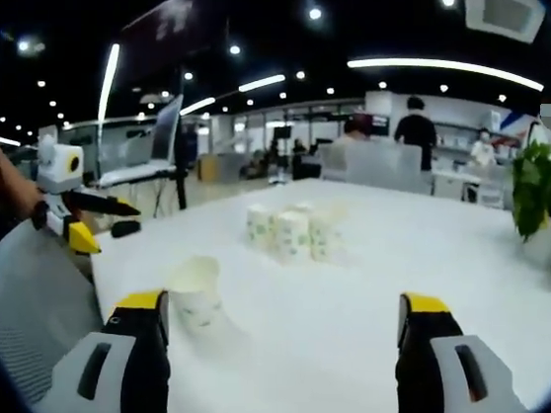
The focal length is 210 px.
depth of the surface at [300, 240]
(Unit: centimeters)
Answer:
About 35.3 cm from the camera.
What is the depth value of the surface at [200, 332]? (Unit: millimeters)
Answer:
Its depth is about 204 mm.
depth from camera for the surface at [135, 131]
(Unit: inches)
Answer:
Roughly 192.0 in.
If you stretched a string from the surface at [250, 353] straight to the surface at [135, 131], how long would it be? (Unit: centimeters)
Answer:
That's roughly 665.0 cm.
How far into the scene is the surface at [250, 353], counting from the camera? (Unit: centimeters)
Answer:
Around 18.1 cm.
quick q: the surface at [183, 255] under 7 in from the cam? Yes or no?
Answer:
No.
